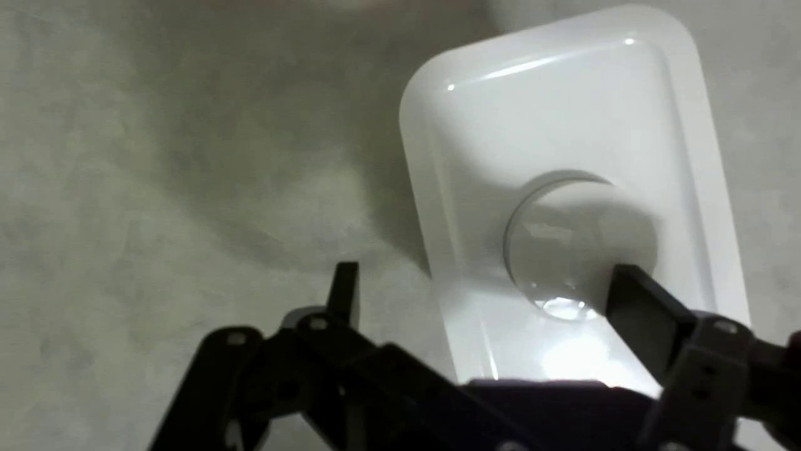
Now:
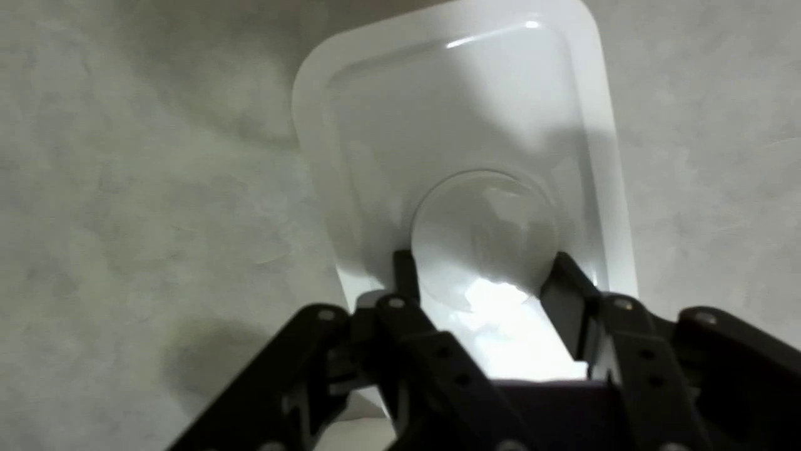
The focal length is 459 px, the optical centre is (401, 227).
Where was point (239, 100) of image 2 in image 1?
[277, 152]
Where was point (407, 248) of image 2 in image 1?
moved
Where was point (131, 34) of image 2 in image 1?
[170, 90]
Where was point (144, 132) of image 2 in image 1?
[176, 189]
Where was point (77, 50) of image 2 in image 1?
[115, 108]
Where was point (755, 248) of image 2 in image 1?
out of view
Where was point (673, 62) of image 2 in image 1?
[746, 96]
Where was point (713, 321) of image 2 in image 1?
on the gripper
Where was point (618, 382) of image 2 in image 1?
on the gripper
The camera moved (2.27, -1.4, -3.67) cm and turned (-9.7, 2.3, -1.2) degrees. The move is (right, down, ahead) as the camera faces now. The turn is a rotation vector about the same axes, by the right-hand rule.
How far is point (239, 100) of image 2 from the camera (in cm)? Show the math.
Same point in image 1: (277, 152)
Lens distortion: small
With the camera's turn undone = (277, 152) rotated by (9.7, -2.3, 1.2) degrees = (253, 65)
Disparity in y = 65 - 100 = -35 px
Pixels from centre = 65 - 227 = -162 px
Depth = (focal length · move down - pixels from centre · move ahead) / disparity = (459 · (-1.4) - (-162) · (-3.67)) / (-35) = (-642.6 - 594.54) / (-35) = -1237.14 / (-35) = 35.3 cm
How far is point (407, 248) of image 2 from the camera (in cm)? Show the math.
Same point in image 1: it moved, so can't triangulate
Depth ≈ 17.3 cm
